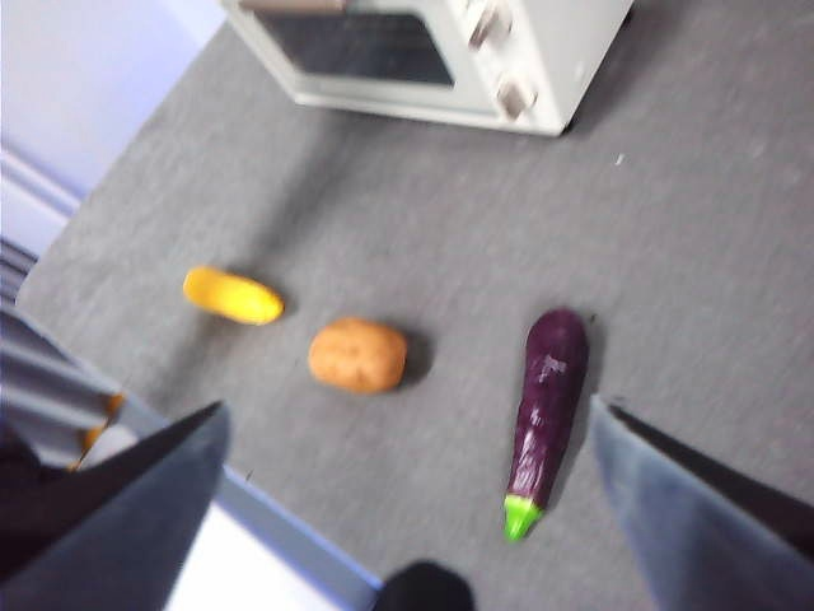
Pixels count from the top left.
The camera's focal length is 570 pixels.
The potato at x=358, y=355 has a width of 0.059 m.
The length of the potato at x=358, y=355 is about 0.082 m.
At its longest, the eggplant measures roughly 0.152 m.
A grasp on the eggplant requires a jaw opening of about 0.037 m.
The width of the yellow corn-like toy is 0.043 m.
